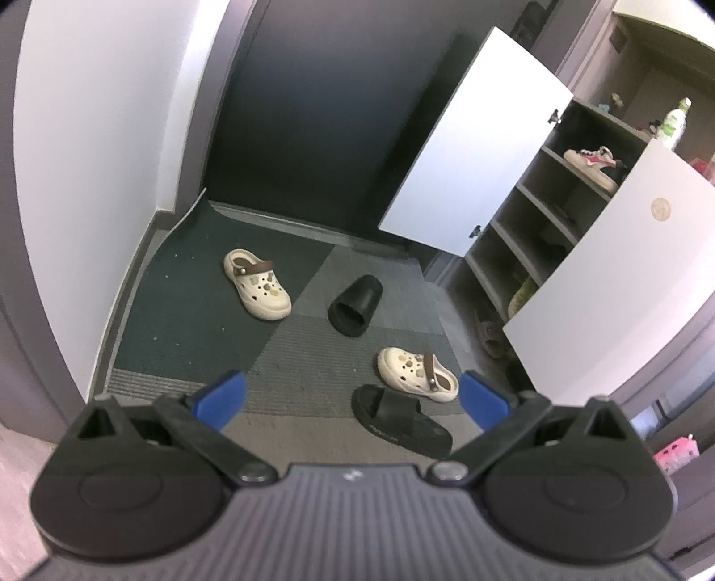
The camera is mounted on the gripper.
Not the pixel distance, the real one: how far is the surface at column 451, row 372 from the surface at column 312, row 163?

About 846 mm.

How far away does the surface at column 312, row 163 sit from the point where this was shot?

About 1082 mm.

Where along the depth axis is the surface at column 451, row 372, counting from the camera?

About 1011 mm.

